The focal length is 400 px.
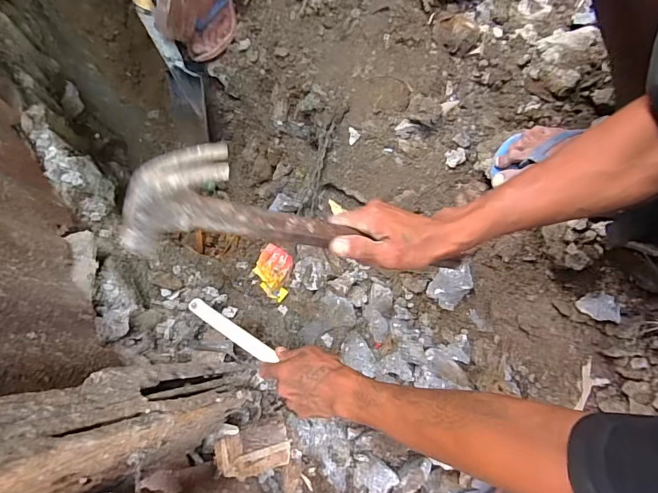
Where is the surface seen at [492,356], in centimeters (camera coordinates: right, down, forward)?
(26.2, 17.6, 63.4)

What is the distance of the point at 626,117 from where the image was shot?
1.127 ft

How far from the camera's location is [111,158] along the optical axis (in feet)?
3.145

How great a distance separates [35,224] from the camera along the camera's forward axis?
1.679ft

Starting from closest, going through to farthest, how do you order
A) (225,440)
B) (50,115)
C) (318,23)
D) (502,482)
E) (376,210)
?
(502,482)
(376,210)
(225,440)
(50,115)
(318,23)

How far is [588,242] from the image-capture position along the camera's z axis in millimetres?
520

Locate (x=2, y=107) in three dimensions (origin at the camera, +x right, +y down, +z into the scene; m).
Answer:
(-0.466, -0.199, 0.579)

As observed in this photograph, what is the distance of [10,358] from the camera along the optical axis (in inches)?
13.69

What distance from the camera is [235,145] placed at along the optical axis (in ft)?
3.123

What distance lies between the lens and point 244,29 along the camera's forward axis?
2.838 feet

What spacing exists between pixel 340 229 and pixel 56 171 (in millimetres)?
507

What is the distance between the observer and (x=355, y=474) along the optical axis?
0.625 m

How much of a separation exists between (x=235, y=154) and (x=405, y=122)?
1.482 ft

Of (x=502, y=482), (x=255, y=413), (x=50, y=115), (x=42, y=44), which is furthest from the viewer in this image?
(x=42, y=44)

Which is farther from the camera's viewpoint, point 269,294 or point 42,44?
point 42,44

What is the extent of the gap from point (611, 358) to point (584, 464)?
1.246ft

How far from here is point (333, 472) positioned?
2.006 feet

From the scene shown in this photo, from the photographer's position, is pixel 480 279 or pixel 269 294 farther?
pixel 269 294

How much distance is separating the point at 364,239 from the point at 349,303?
0.342m

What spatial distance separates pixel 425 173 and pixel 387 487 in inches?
19.64

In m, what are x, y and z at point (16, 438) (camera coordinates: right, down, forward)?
(-0.153, 0.094, 0.198)

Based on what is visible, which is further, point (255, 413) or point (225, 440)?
point (255, 413)

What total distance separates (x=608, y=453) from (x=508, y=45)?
62.2cm
